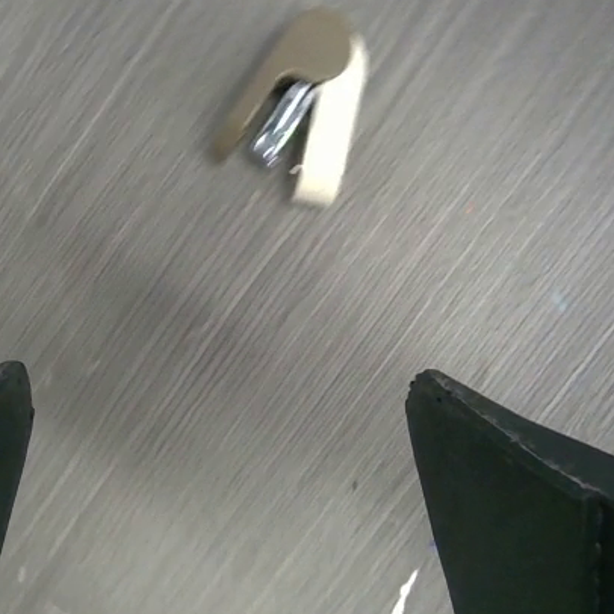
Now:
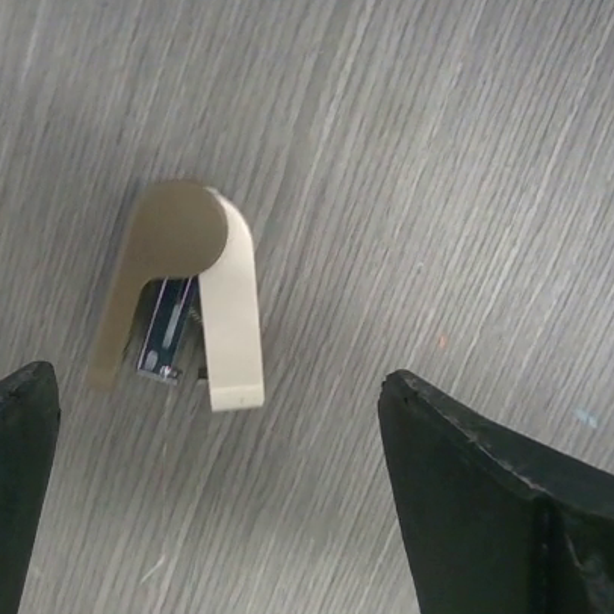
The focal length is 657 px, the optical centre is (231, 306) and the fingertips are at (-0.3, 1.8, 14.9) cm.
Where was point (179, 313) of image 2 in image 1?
[295, 114]
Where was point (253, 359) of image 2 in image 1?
[338, 162]
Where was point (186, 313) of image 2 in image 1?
[300, 117]
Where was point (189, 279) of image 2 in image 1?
[313, 87]
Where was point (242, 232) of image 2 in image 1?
[360, 63]
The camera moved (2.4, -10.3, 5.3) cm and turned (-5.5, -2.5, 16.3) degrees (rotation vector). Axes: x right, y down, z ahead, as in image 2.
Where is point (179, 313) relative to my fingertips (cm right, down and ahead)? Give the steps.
In image 1: (295, 114)
Lens distortion: small
Without the rotation = (295, 114) rotated by (5.5, 2.5, -16.3) degrees = (259, 28)
Shift in y = 28 − 313 = -285 px
Pixels from centre = 28 − 306 = -278 px
Depth = (focal length × move down − pixels from centre × move ahead) ÷ shift = (657 × (-10.3) − (-278) × 5.3) ÷ (-285) = (-6767.1 − (-1473.4)) ÷ (-285) = -5293.7 ÷ (-285) = 18.6 cm
Right of the camera = (x − centre x) × depth ÷ focal length = (179 − 231) × 18.6 ÷ 657 = -1.5 cm
Down from the camera = (y − centre y) × depth ÷ focal length = (313 − 306) × 18.6 ÷ 657 = 0.2 cm
Offset = (right, down, depth) − fingertips = (-1.5, 0.2, 18.6) − (-0.3, 1.8, 14.9) = (-1.2, -1.6, 3.7) cm
Would closing now pinch that exact spot? no
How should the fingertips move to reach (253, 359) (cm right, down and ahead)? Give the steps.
In image 1: (338, 162)
Lens distortion: small
Without the rotation = (338, 162) rotated by (5.5, 2.5, -16.3) degrees = (315, 64)
Shift in y = 64 − 359 = -295 px
Pixels from centre = 64 − 306 = -242 px
Depth = (focal length × move down − pixels from centre × move ahead) ÷ shift = (657 × (-10.3) − (-242) × 5.3) ÷ (-295) = (-6767.1 − (-1282.6)) ÷ (-295) = -5484.5 ÷ (-295) = 18.6 cm
Right of the camera = (x − centre x) × depth ÷ focal length = (253 − 231) × 18.6 ÷ 657 = 0.6 cm
Down from the camera = (y − centre y) × depth ÷ focal length = (359 − 306) × 18.6 ÷ 657 = 1.5 cm
Offset = (right, down, depth) − fingertips = (0.6, 1.5, 18.6) − (-0.3, 1.8, 14.9) = (0.9, -0.3, 3.7) cm
Would closing now pinch that exact spot? no
